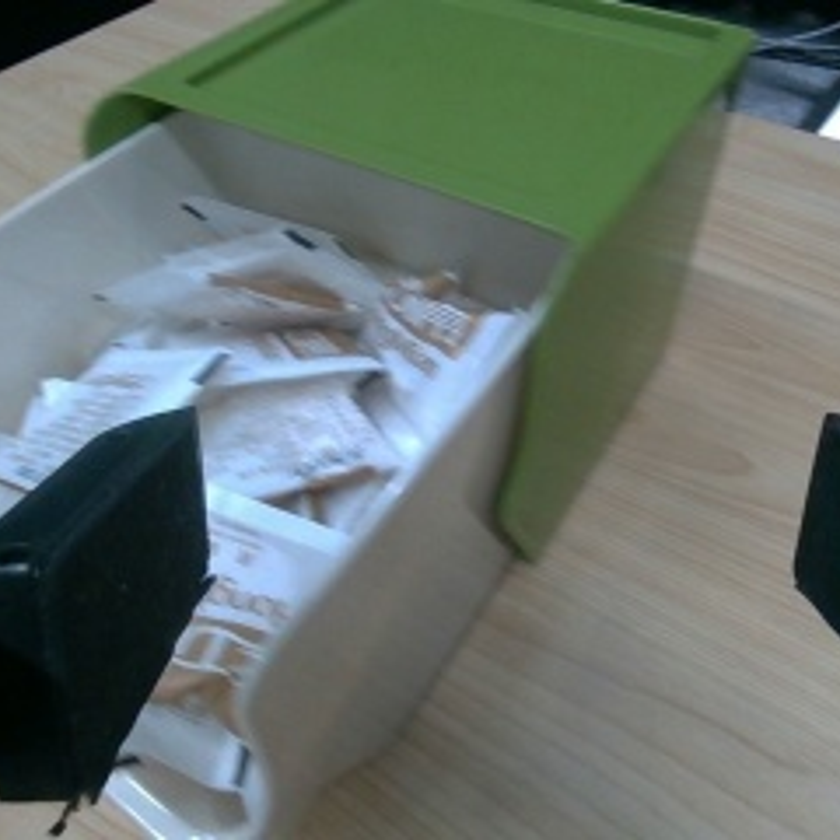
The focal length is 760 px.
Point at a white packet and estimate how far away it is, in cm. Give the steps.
Position in the image: (288, 435)
Edge pixels: (289, 381), (305, 489)
Apparent span = √((305 − 289)² + (489 − 381)²) = 109 px
Real span ≈ 2.7 cm
Depth = focal length × real span ÷ apparent span = 760 × 2.7 ÷ 109 = 18.8 cm
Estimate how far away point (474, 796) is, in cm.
20.6
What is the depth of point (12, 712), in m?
0.07
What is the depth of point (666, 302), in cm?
26.8
